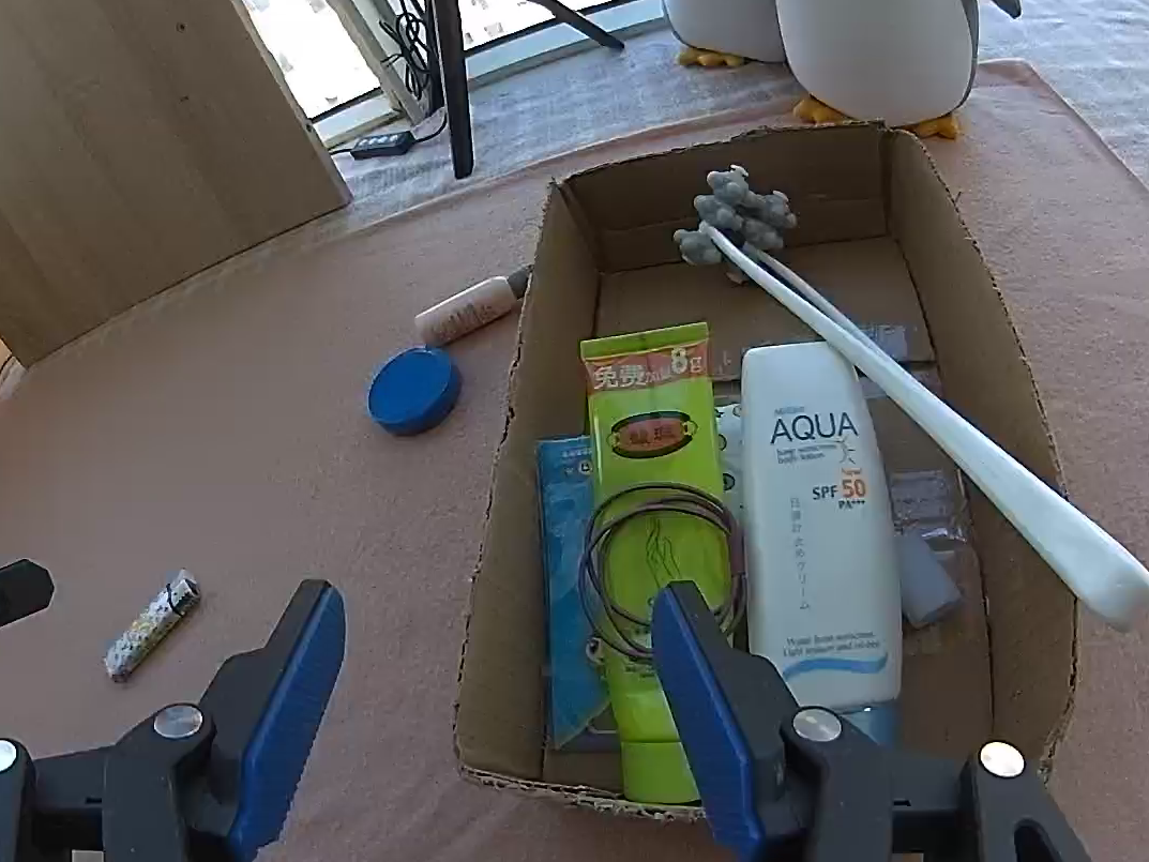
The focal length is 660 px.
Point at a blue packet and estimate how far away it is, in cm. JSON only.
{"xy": [564, 538], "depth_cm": 22.4}
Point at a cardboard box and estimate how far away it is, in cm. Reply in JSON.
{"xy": [503, 527], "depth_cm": 21.1}
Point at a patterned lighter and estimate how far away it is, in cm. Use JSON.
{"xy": [152, 625], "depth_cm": 32.4}
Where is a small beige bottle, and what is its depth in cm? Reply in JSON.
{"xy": [471, 318], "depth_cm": 35.0}
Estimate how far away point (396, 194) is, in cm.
49.7
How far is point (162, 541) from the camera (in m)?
0.378
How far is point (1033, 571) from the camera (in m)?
0.139
